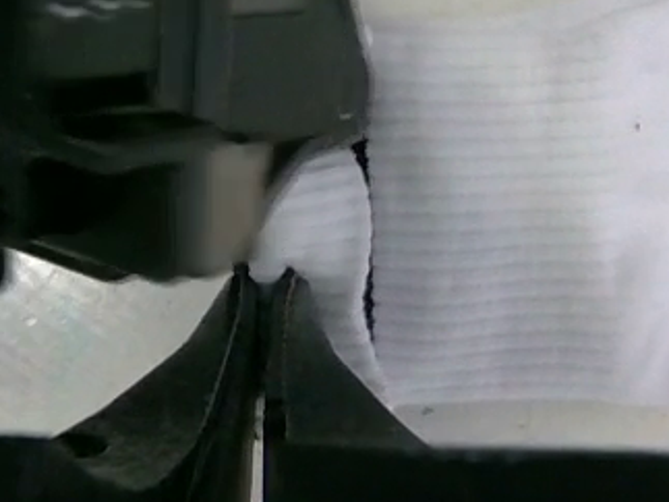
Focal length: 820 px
quick q: the spot at pixel (x=181, y=287) under 40 centimeters from the cam? (Y/N)
Y
In this picture, how far from the camera is the spot at pixel (x=187, y=52)? I need it in cm. Tell me briefly.
7.0 centimeters or so.
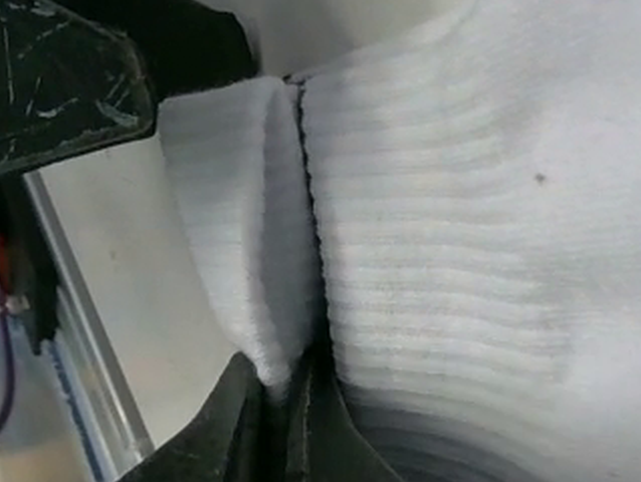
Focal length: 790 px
quick q: the spot at pixel (x=577, y=85) under 6 centimeters from the cam? (Y/N)
N
In this picture, how far from the camera is the spot at pixel (x=292, y=256)? I need it in cm. Tell me briefly.
13.5 centimeters or so.
